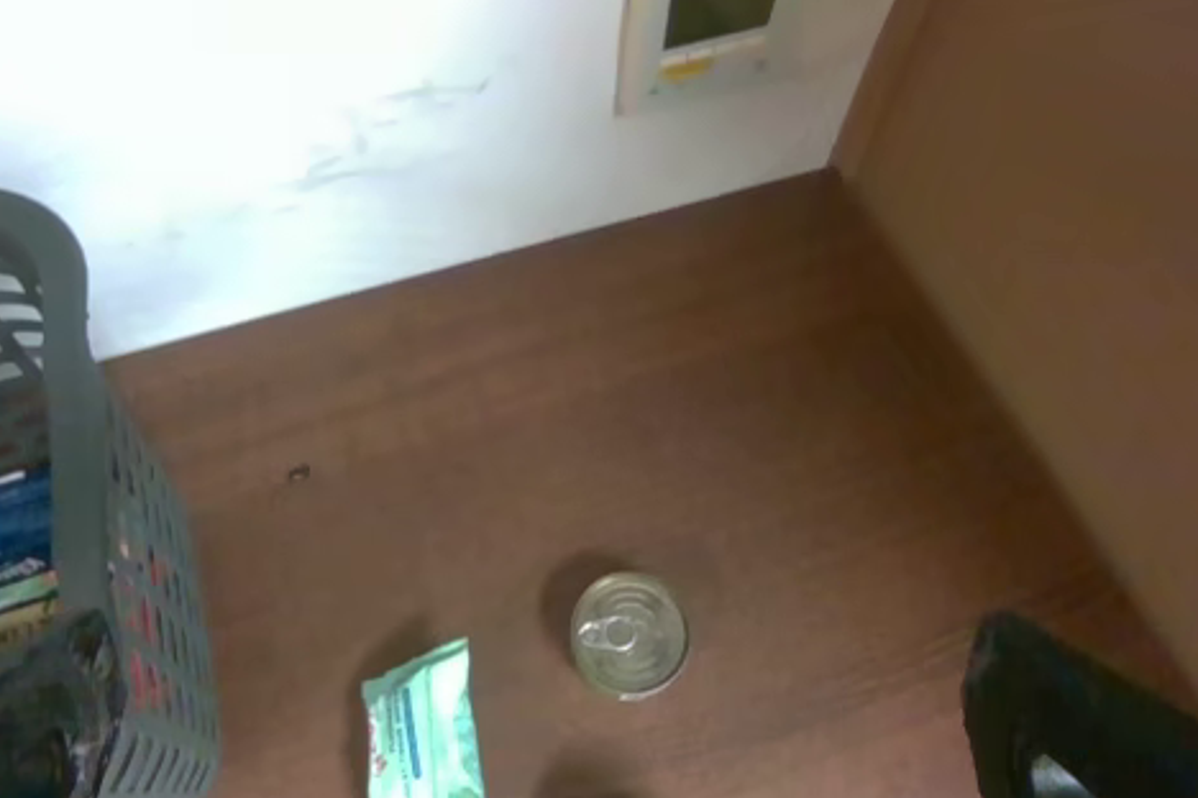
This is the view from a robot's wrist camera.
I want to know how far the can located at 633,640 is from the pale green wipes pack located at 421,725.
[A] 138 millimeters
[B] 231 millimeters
A
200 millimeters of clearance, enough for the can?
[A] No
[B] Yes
B
